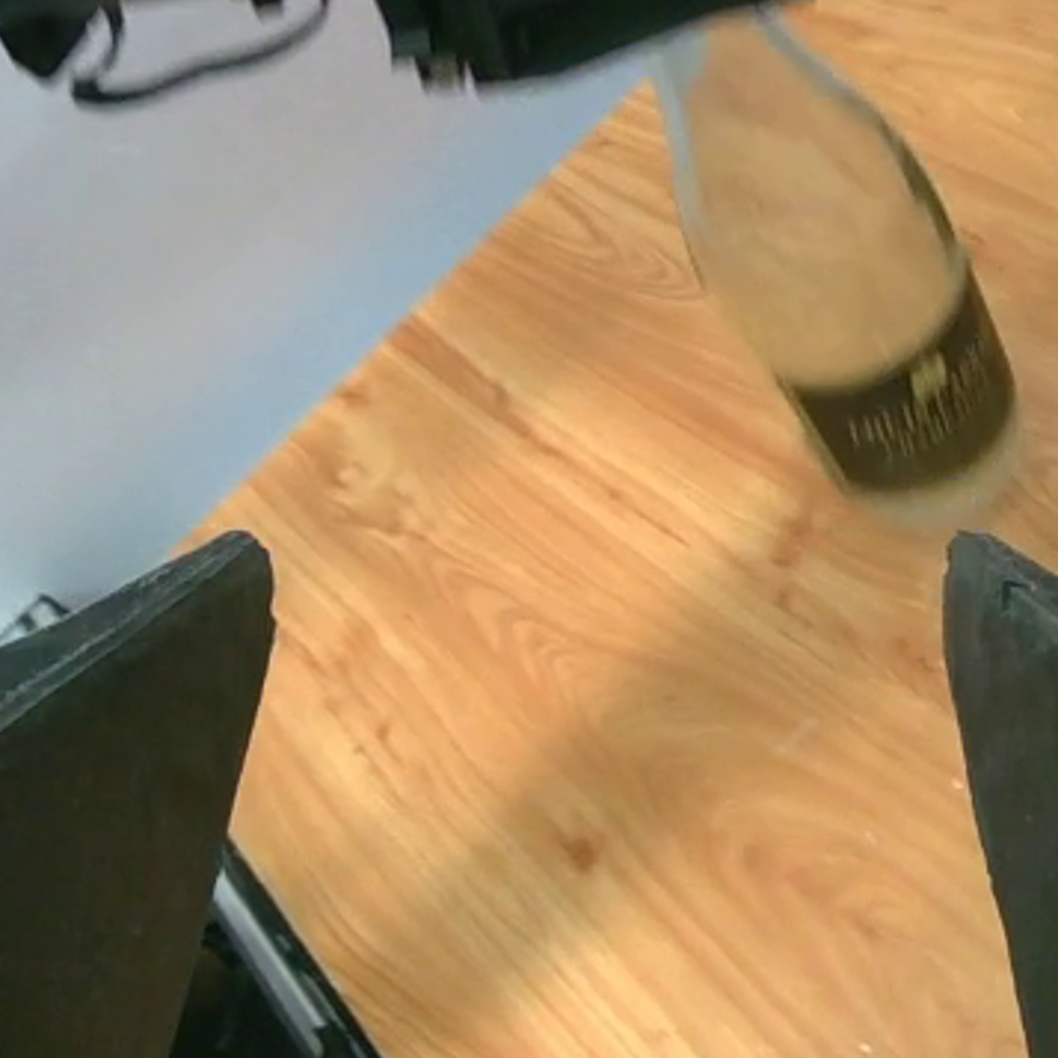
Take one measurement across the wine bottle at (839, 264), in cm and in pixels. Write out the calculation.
Actual size: about 7.3 cm
Edge pixels: (741, 331), (938, 199)
Size in pixels = sqrt((938 - 741)^2 + (331 - 199)^2) = 237 px
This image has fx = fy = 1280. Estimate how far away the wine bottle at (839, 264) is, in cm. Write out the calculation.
Distance = focal length * actual size / size in pixels = 1280 * 7.3 / 237 = 39.4 cm
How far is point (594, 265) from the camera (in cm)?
75.9
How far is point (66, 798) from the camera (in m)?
0.098
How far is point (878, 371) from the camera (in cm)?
41.2
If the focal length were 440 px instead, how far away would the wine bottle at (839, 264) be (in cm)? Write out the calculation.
Distance = focal length * actual size / size in pixels = 440 * 7.3 / 237 = 13.6 cm
